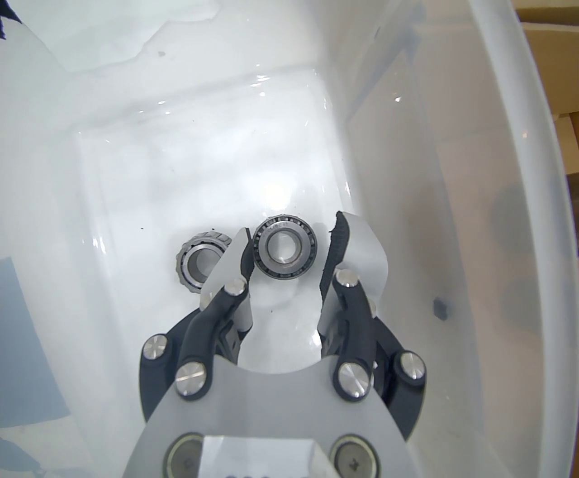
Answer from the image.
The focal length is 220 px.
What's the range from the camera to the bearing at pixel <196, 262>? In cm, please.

~13.1 centimetres

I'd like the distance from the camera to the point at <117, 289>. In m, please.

~0.137 metres

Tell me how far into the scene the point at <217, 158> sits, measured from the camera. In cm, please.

~13.9 centimetres

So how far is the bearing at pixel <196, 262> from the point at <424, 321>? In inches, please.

~5.1 inches

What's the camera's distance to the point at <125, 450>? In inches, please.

~5.4 inches

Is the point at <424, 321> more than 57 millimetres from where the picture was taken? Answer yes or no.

Yes

